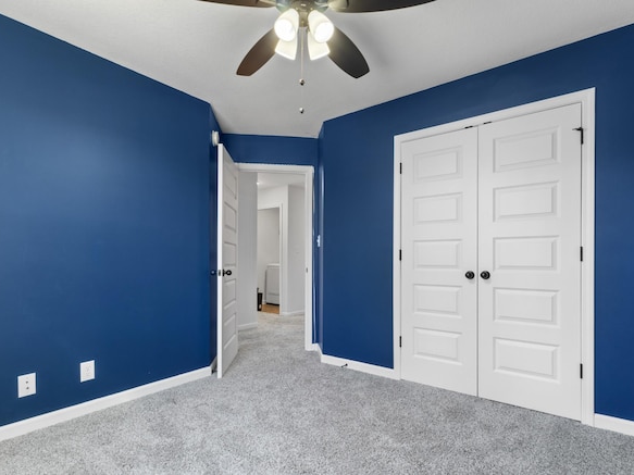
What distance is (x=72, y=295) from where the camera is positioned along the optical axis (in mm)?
2227

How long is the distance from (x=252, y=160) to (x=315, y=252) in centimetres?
125

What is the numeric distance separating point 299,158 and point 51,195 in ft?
7.88

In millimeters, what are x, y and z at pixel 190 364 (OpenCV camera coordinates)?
(-1080, 1088, 2941)

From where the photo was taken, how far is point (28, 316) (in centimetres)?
204

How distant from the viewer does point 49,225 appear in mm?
2130

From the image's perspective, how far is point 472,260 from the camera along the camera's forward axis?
8.76 feet

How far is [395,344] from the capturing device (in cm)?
301

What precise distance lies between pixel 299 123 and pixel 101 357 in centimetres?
267

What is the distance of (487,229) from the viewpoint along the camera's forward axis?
260 centimetres

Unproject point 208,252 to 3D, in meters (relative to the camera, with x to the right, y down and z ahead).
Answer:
(-0.99, 0.14, 3.14)

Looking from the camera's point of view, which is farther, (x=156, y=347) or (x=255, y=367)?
(x=255, y=367)

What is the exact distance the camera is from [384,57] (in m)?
2.37

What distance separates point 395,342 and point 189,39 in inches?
108

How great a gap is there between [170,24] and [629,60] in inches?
108

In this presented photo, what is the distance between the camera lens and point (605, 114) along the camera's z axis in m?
2.20

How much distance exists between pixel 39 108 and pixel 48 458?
2.00m

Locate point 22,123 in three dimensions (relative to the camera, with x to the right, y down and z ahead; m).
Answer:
(-1.75, -0.68, 2.03)

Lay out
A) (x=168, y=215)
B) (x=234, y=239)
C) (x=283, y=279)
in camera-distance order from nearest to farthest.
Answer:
1. (x=168, y=215)
2. (x=234, y=239)
3. (x=283, y=279)

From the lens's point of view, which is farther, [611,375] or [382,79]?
[382,79]

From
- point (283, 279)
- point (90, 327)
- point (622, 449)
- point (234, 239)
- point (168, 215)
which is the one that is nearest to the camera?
point (622, 449)

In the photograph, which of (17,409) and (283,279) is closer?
(17,409)

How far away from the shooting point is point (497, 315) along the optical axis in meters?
2.57
